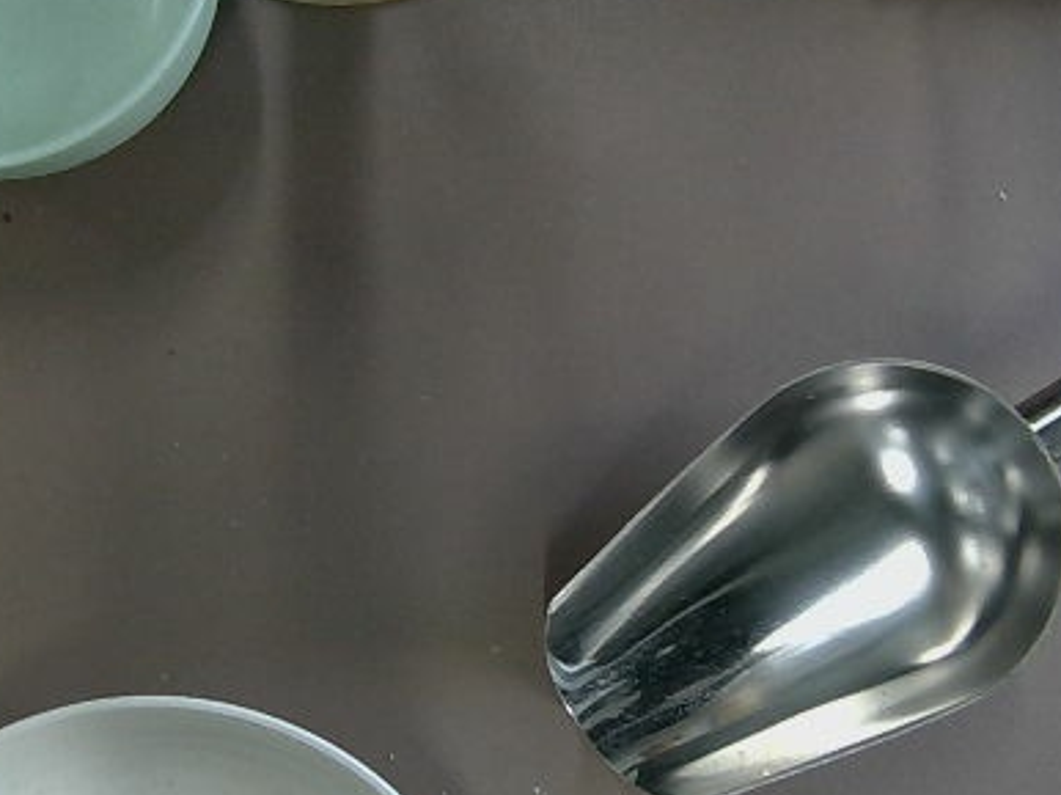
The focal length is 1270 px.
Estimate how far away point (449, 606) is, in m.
0.38
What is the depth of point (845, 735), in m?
0.35
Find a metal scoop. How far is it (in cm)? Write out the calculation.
Location: (817, 579)
Edges: (868, 361), (1060, 595)
Apparent span = sqrt((1060 - 868)**2 + (595 - 361)**2) = 303 px
Real span ~ 8.0 cm
Depth = focal length * real span / apparent span = 1270 * 8.0 / 303 = 33.5 cm
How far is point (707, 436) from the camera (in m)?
0.38
